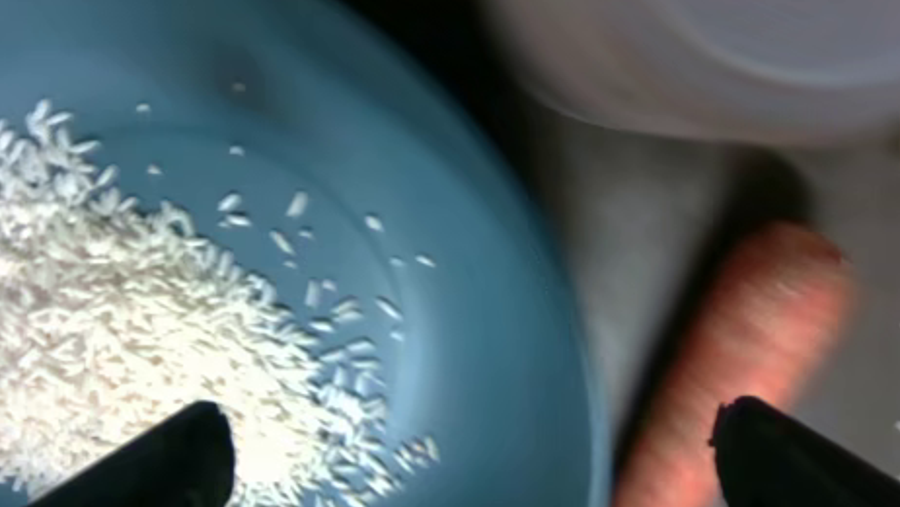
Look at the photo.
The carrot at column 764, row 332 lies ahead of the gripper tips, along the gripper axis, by 1.6 in.
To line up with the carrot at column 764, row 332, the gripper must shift right.
